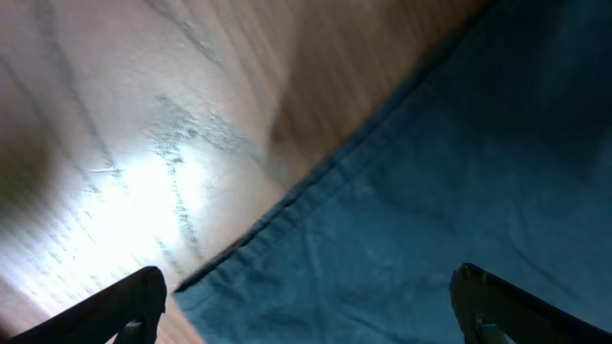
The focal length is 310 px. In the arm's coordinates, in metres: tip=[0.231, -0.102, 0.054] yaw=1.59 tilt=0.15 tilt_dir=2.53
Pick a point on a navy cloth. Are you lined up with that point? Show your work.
Navy cloth: at (466, 180)
Where the gripper would land: (295, 195)
Offset right in the image ≈ 0.089 m
Offset up in the image ≈ 0.007 m
Image right, in the arm's axes = (cos(yaw), sin(yaw)) = (cos(1.59), sin(1.59)) = (-0.019, 1.000)
Image up, in the arm's axes = (-sin(yaw), cos(yaw)) = (-1.000, -0.019)
Move = offset right × image right + offset up × image up = 0.089 × (-0.019, 1.000) + 0.007 × (-1.000, -0.019) = (-0.009, 0.089) m
Target = tip + move = (0.231, -0.102) + (-0.009, 0.089) = (0.222, -0.013) m
Length of the move = √((-0.009)² + 0.089²) = 0.089 m
Lined up (within 0.02 m)? 0.089 ≥ 0.02, so no
